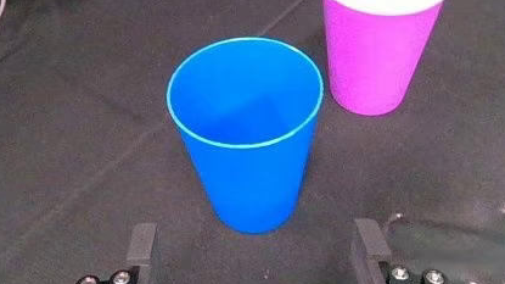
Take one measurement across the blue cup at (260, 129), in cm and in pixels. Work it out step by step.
Actual size ≈ 8.8 cm
Opposite edges: (221, 40), (295, 206)
Size in the image = √((295 − 221)² + (206 − 40)²) = 182 px
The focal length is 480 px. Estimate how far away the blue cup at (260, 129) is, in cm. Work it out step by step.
Depth = focal length × actual size ÷ size in the image = 480 × 8.8 ÷ 182 = 23.2 cm
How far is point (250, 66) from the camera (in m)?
0.23
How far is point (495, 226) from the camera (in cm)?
22.9
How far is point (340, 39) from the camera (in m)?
0.25
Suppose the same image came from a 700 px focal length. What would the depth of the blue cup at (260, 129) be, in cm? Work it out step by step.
Depth = focal length × actual size ÷ size in the image = 700 × 8.8 ÷ 182 = 33.8 cm
